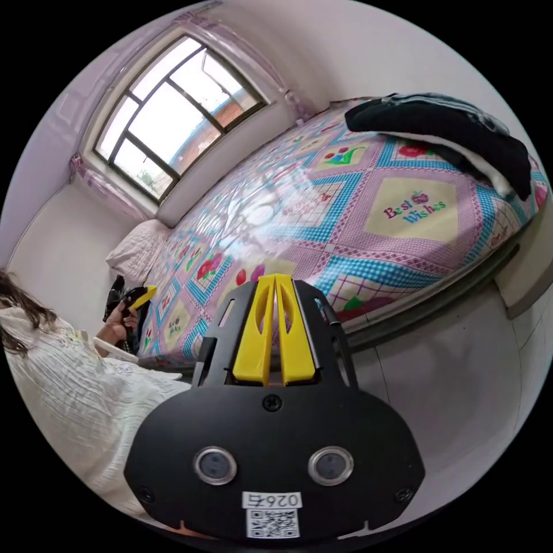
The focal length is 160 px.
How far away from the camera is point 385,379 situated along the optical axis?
0.652 meters

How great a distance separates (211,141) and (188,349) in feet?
7.843

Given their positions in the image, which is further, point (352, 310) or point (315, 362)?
point (352, 310)

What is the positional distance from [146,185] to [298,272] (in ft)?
9.712

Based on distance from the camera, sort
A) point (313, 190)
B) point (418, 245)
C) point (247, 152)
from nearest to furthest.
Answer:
point (418, 245), point (313, 190), point (247, 152)

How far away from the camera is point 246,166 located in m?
1.279

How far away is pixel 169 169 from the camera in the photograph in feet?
5.531

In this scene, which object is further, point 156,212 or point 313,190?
point 156,212

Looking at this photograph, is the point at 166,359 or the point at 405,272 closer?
the point at 405,272

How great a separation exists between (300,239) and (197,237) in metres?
0.795

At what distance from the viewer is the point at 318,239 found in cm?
32.4

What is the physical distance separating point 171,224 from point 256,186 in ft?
7.475

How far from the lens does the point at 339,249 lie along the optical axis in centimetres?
28.3

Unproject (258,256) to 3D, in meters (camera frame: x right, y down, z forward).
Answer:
(-0.050, -0.063, 0.418)

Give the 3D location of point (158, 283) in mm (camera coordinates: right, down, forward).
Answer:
(-951, 26, 1080)

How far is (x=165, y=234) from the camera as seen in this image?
2.144m

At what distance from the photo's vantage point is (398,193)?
250 millimetres

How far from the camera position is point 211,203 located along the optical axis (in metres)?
1.239

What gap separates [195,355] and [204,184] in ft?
7.373

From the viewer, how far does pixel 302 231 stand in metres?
0.364

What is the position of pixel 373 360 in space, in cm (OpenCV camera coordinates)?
(53.9, 45.0, 74.2)

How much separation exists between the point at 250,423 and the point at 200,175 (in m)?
2.468

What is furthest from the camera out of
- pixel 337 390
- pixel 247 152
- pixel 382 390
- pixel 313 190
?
pixel 247 152
